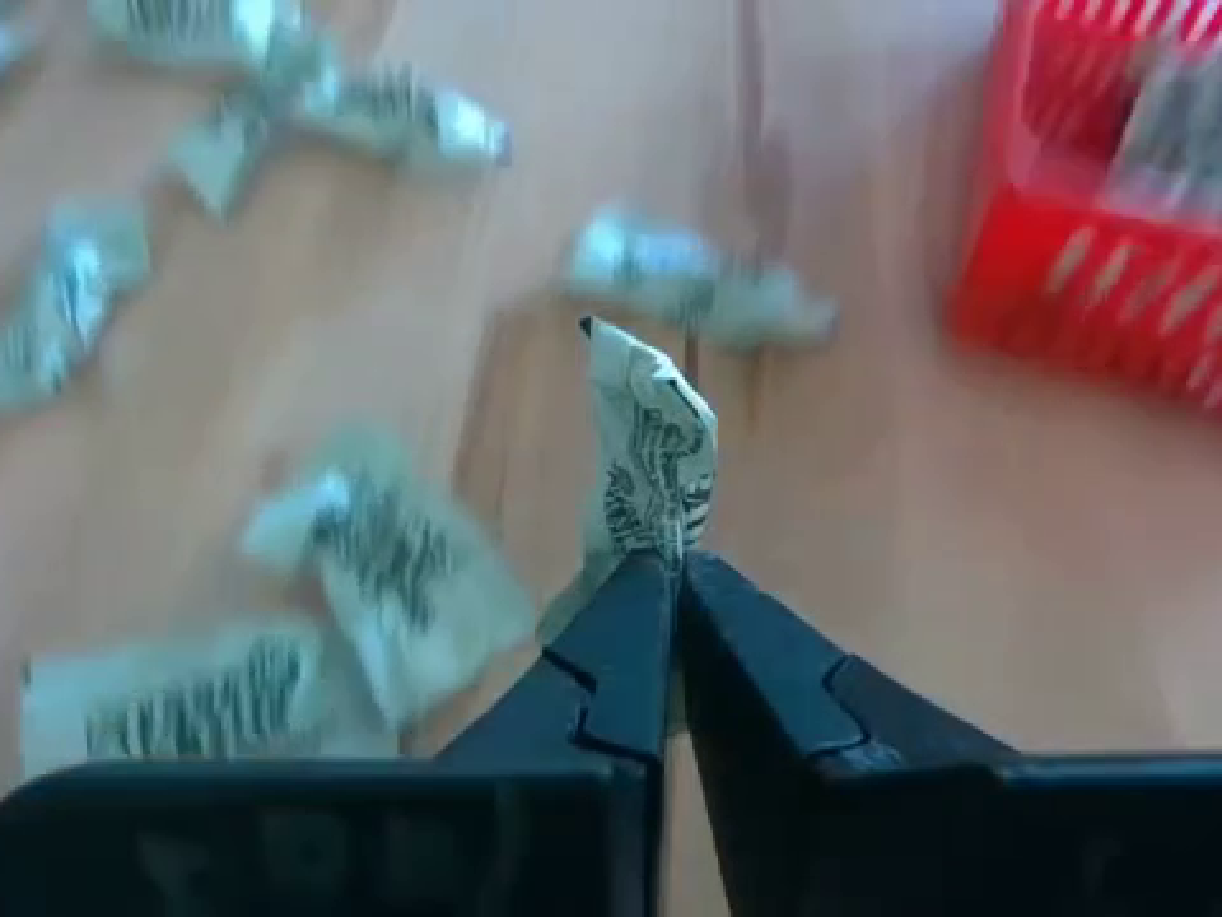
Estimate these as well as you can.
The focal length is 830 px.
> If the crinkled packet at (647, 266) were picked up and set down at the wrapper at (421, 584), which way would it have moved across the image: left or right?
left
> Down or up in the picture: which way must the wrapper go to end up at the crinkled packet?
up
